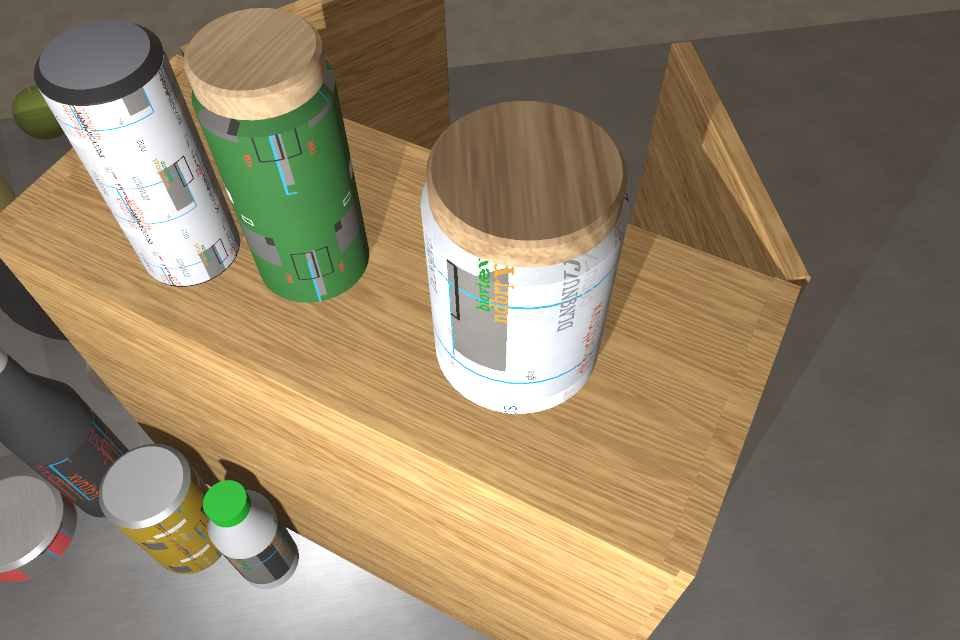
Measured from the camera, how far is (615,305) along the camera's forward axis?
1.384 feet

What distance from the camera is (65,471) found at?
614 millimetres

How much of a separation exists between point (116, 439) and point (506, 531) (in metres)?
0.409

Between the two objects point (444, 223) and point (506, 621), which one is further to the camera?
point (506, 621)

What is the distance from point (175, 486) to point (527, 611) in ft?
0.885

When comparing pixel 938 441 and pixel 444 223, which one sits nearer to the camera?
pixel 444 223

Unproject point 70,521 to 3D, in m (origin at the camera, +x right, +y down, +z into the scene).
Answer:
(-0.348, 0.171, 0.676)

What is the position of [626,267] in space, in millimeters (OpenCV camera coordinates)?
(80, -29, 436)

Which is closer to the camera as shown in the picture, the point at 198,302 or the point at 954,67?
the point at 198,302

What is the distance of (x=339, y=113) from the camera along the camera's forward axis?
347 mm

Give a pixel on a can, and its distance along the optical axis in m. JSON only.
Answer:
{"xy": [140, 147], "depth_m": 0.346}

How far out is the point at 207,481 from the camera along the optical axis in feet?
2.289

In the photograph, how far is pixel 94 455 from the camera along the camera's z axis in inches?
24.64

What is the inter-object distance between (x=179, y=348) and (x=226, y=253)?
59 millimetres

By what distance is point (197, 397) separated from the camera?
19.47 inches

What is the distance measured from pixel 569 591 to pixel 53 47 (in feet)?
1.189

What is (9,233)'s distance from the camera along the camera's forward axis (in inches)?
17.83

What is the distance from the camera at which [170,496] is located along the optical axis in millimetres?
576
